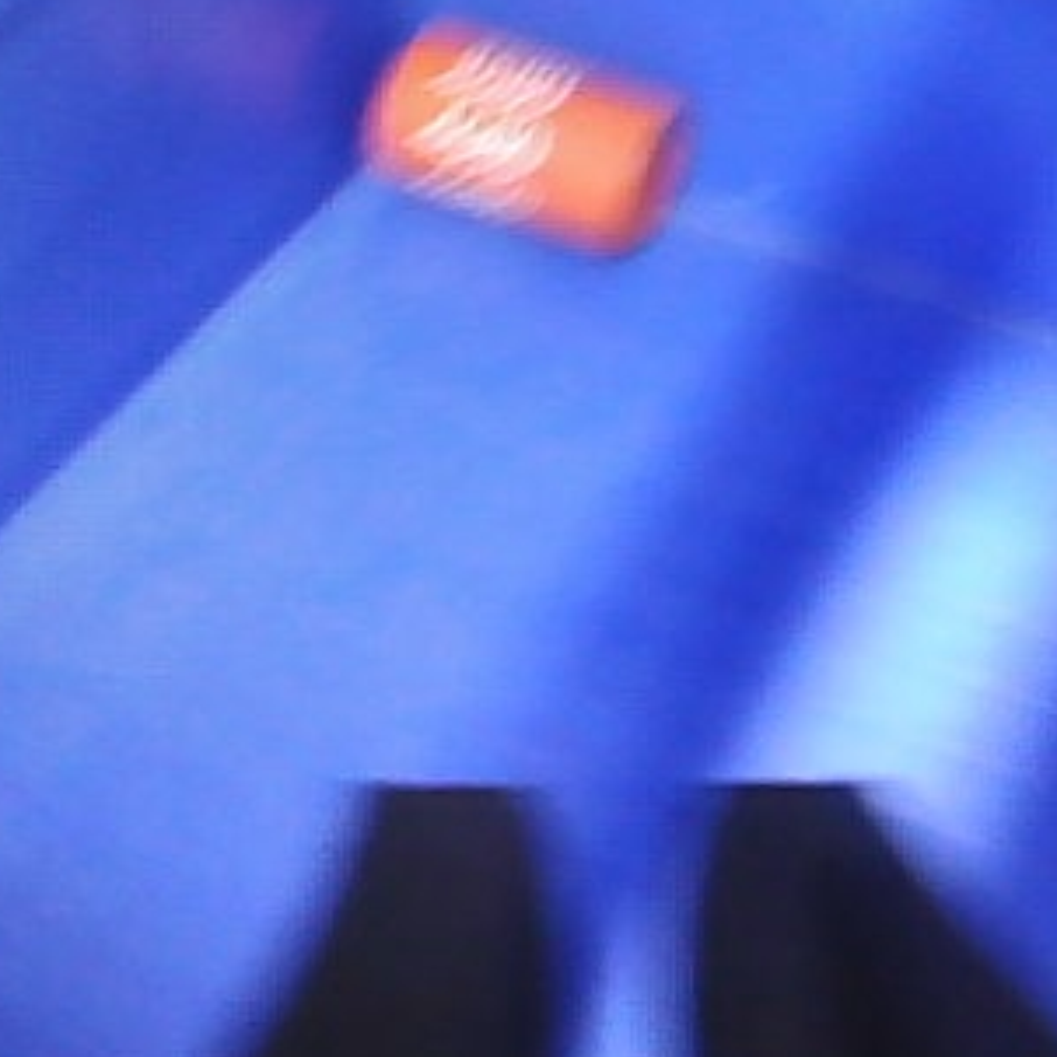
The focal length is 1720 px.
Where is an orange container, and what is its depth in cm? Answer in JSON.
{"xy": [491, 124], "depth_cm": 48.2}
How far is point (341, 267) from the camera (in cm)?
48.1
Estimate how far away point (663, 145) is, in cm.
47.3
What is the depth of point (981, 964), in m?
0.09
